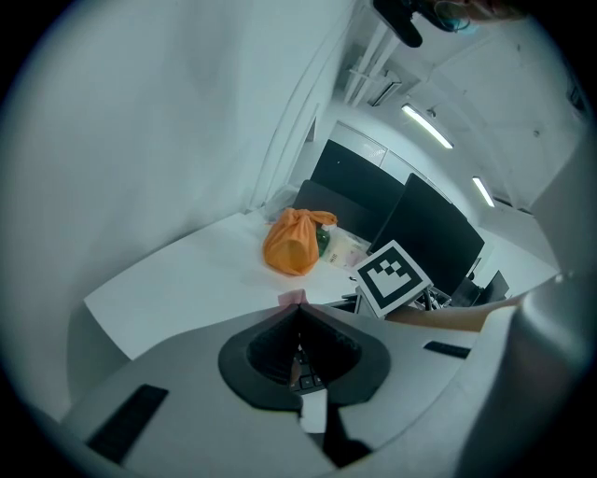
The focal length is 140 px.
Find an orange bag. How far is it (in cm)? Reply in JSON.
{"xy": [291, 251], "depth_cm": 34.7}
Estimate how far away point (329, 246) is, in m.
0.533
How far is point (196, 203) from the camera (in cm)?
35.3
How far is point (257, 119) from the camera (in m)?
0.442
